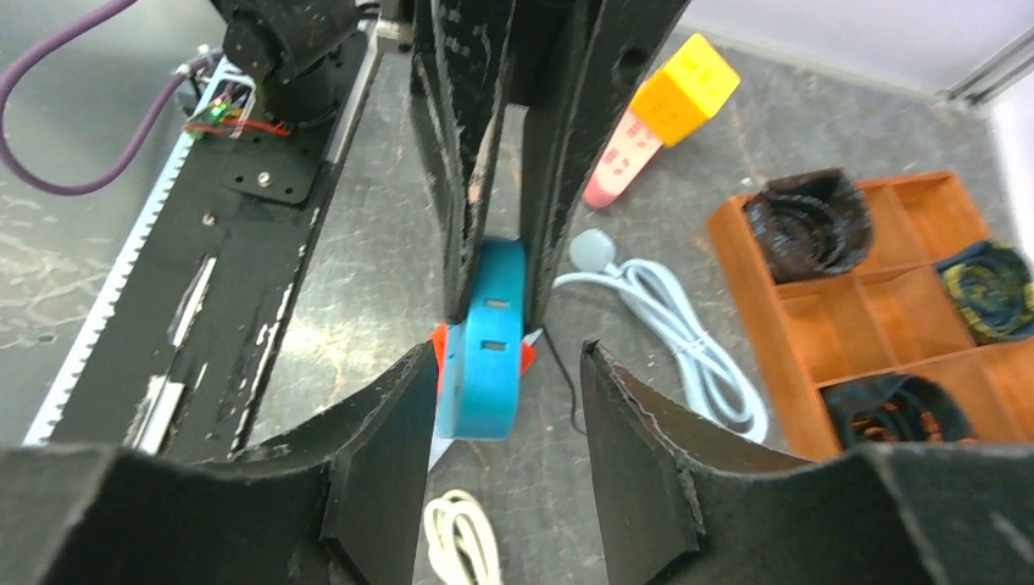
width across the yellow cube:
2.3 inches
